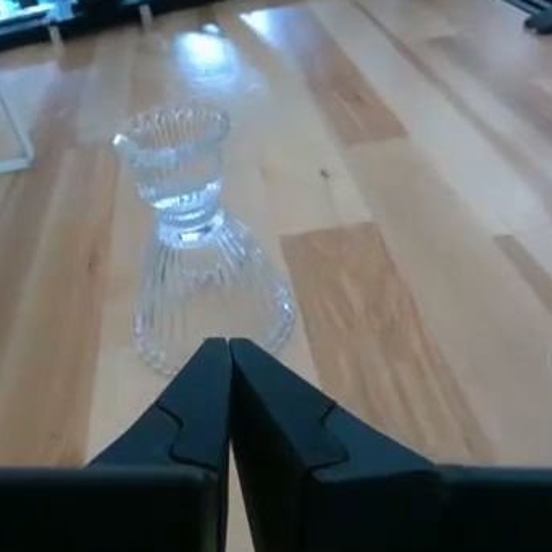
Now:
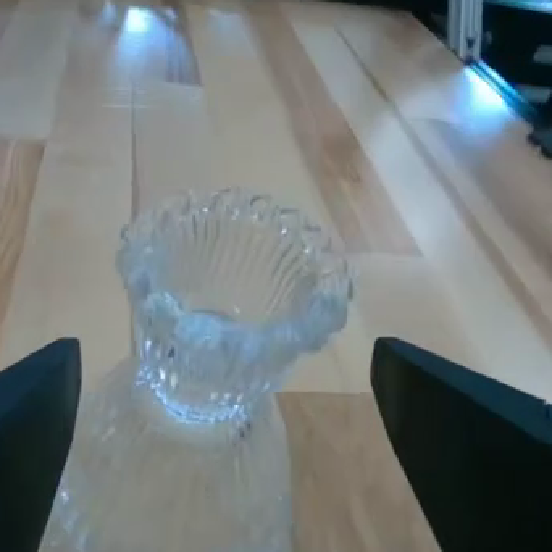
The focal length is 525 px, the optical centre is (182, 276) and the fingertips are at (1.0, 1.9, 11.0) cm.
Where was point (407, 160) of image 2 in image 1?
[403, 73]
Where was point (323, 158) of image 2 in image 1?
[330, 92]
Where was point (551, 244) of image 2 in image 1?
[530, 97]
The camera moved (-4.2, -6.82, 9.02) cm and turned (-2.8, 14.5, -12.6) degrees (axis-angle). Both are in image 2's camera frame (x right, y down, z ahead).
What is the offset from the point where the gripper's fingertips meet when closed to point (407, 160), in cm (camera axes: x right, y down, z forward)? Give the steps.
Same point in image 1: (403, 73)
Lens distortion: small
Corrected for the turn = (403, 73) rotated by (2.8, -14.5, 12.6) degrees = (300, 97)
Shift in x = 300 − 407 = -107 px
Pixels from centre = 300 − 182 = 118 px
Depth = (focal length × move right − pixels from centre × move ahead) ÷ shift = (525 × (-4.2) − 118 × 9.02) ÷ (-107) = (-2205 − 1064.36) ÷ (-107) = -3269.36 ÷ (-107) = 30.6 cm
Right of the camera = (x − centre x) × depth ÷ focal length = (407 − 182) × 30.6 ÷ 525 = 13.1 cm
Down from the camera = (y − centre y) × depth ÷ focal length = (160 − 276) × 30.6 ÷ 525 = -6.8 cm
Offset = (right, down, depth) − fingertips = (13.1, -6.8, 30.6) − (1.0, 1.9, 11.0) = (12.1, -8.7, 19.6) cm
Between the fingers? no
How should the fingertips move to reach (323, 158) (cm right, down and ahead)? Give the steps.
Same point in image 1: (330, 92)
Lens distortion: small
Corrected for the turn = (330, 92) rotated by (2.8, -14.5, 12.6) degrees = (233, 94)
Shift in x = 233 − 323 = -90 px
Pixels from centre = 233 − 182 = 51 px
Depth = (focal length × move right − pixels from centre × move ahead) ÷ shift = (525 × (-4.2) − 51 × 9.02) ÷ (-90) = (-2205 − 460.02) ÷ (-90) = -2665.02 ÷ (-90) = 29.6 cm
Right of the camera = (x − centre x) × depth ÷ focal length = (323 − 182) × 29.6 ÷ 525 = 7.9 cm
Down from the camera = (y − centre y) × depth ÷ focal length = (158 − 276) × 29.6 ÷ 525 = -6.7 cm
Offset = (right, down, depth) − fingertips = (7.9, -6.7, 29.6) − (1.0, 1.9, 11.0) = (6.9, -8.6, 18.6) cm
Between the fingers? no
